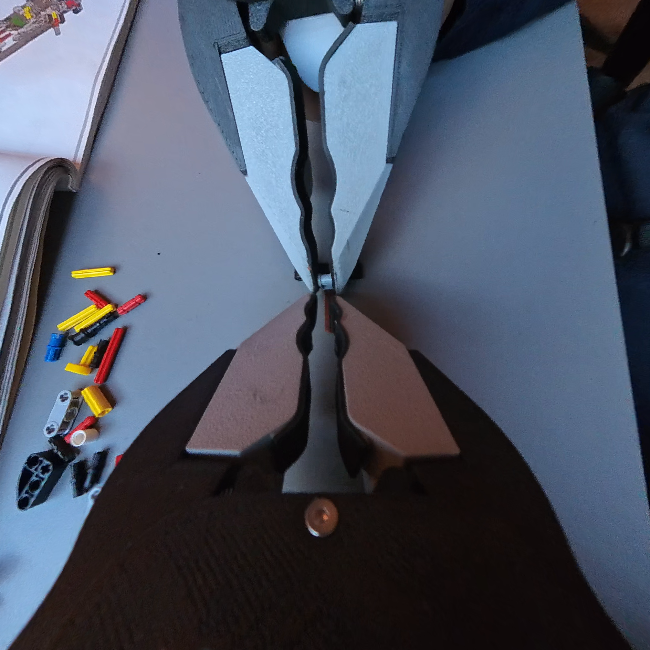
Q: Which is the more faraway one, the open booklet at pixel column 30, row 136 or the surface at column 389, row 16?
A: The open booklet at pixel column 30, row 136.
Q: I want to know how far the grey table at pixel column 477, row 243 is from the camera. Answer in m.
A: Approximately 0.164 m.
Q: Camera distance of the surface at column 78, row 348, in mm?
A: Approximately 158 mm.
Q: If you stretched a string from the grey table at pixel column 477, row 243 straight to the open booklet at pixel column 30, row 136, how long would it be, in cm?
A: Approximately 30.1 cm.
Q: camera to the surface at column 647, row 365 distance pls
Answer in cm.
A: Approximately 19.3 cm.
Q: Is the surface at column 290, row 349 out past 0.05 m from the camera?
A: Yes.
